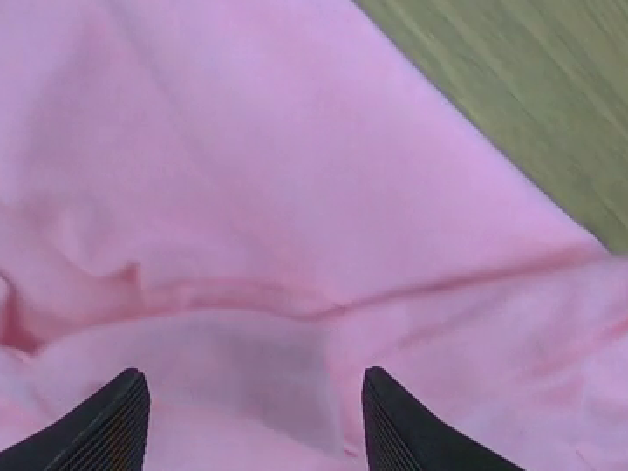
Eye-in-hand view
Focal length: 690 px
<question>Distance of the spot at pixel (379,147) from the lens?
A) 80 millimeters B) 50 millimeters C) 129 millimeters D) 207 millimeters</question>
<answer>D</answer>
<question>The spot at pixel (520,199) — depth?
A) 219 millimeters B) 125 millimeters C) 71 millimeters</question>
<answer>A</answer>
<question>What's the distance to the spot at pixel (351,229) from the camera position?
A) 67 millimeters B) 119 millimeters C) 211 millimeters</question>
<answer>C</answer>
